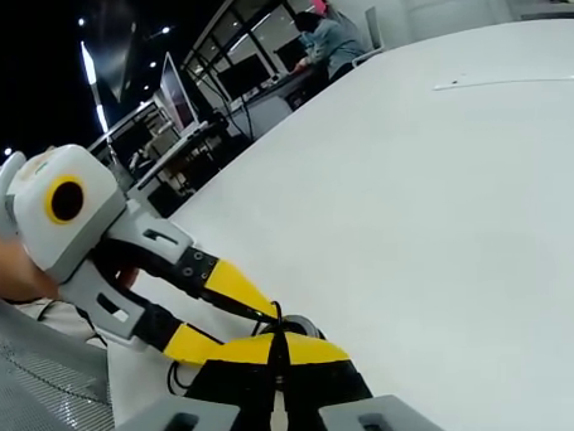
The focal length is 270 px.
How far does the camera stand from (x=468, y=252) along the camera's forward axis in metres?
0.128

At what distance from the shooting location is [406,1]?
140.8cm

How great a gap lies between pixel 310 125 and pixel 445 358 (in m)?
0.488

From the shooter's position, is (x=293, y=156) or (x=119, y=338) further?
(x=293, y=156)

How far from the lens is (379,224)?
193mm

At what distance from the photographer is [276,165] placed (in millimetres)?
430

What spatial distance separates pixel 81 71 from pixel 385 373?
4245 millimetres

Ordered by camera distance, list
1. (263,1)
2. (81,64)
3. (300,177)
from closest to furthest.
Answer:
1. (300,177)
2. (81,64)
3. (263,1)

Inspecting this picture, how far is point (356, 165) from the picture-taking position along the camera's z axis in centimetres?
28.3

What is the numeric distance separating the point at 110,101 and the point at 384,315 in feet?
16.775

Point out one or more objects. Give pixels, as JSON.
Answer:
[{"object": "rubber ring", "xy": [295, 324]}]

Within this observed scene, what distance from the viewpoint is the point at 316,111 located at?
591 mm

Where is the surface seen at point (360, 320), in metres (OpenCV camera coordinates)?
(0.042, 0.060, 0.139)

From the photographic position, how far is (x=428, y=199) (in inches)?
7.12

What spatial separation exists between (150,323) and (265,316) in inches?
2.49

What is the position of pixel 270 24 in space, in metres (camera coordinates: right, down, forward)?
(-0.201, -2.820, 3.197)

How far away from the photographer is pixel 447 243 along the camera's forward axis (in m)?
0.143

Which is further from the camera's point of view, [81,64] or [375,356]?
[81,64]
